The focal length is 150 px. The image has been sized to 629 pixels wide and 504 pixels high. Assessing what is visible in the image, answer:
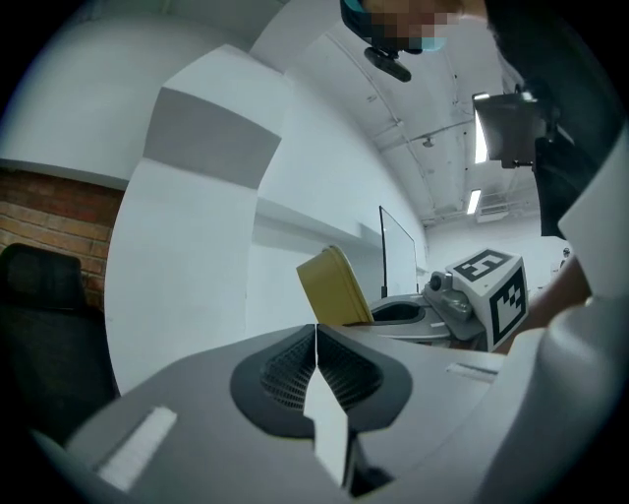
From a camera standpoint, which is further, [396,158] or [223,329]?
[396,158]

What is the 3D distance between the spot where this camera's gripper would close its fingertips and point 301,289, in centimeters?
72.4

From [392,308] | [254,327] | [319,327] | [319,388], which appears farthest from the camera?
[254,327]

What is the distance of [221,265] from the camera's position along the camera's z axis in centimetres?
39.3

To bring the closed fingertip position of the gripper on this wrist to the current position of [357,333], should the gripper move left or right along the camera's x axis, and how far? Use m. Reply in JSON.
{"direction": "right", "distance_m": 0.022}

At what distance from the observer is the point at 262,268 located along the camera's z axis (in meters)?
0.679

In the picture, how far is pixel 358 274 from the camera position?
1220 mm

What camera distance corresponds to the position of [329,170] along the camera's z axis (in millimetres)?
890

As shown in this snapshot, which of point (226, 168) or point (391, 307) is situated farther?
point (226, 168)

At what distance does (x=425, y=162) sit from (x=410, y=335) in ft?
11.082

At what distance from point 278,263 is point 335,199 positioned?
20.30 inches

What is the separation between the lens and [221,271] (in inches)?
15.38

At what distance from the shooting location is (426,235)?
410.2cm

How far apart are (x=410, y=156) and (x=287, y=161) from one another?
2350 millimetres

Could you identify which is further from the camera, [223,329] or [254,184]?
[254,184]

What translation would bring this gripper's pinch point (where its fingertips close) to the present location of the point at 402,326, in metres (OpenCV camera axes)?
(0.076, 0.017, 0.008)

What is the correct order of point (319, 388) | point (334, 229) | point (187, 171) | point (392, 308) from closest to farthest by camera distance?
1. point (392, 308)
2. point (187, 171)
3. point (319, 388)
4. point (334, 229)

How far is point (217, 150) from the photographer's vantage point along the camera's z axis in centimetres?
34.5

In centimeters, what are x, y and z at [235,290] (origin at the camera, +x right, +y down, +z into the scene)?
(-23.4, 11.8, 41.0)

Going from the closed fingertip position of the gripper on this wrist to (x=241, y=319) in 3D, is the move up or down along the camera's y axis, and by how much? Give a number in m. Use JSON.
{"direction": "down", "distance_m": 0.155}

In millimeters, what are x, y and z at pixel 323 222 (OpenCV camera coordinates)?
(57, -152, 773)

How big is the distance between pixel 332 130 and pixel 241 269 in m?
1.285

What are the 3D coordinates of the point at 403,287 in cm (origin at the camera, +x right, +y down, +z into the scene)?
(77.7, 31.3, 114.3)

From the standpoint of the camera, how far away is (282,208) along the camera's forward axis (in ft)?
2.050

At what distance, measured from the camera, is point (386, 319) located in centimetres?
16.7

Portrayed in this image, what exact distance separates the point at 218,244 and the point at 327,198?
0.634 meters

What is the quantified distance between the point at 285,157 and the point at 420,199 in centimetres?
367.2
